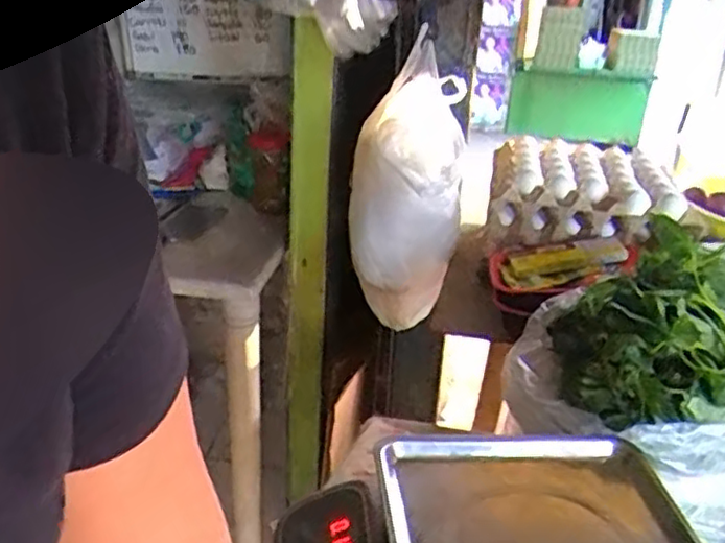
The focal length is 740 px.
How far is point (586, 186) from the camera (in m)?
1.094
